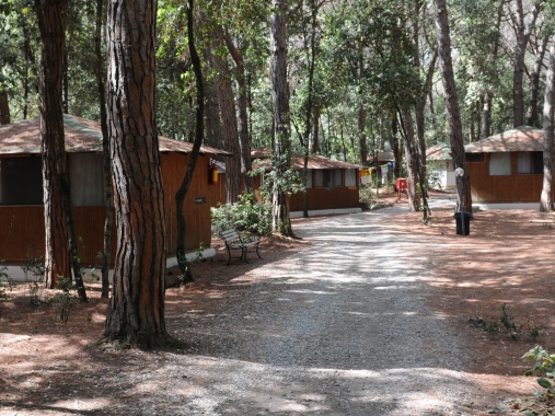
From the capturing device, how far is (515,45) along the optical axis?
40.7m

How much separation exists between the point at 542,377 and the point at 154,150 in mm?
3961

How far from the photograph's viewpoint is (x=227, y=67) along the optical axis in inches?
763

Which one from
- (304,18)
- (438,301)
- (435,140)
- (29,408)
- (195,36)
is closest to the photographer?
(29,408)

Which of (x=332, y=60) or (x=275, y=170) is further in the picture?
(x=332, y=60)

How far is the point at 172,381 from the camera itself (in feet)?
20.3

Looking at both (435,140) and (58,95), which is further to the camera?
(435,140)

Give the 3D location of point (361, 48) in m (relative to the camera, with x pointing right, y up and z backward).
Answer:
(2.39, 4.56, -22.18)

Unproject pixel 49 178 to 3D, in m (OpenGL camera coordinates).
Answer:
(-3.36, 0.43, -11.11)

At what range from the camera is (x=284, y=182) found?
1840 centimetres

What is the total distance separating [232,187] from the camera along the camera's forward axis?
23383 millimetres

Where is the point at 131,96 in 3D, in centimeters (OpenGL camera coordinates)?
(-137, 105, -716)

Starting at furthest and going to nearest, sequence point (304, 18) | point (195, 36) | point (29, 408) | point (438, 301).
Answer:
point (304, 18) > point (195, 36) > point (438, 301) > point (29, 408)

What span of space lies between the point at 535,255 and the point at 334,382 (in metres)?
9.67

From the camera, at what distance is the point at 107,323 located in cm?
746

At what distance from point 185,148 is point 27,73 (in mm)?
8340

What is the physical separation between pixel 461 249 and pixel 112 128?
418 inches

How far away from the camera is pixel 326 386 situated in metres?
6.03

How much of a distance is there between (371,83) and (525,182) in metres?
10.7

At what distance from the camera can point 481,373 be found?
6.48m

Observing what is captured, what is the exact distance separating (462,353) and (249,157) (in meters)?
15.9

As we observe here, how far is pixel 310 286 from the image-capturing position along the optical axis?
1163 cm

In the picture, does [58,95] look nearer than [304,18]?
Yes
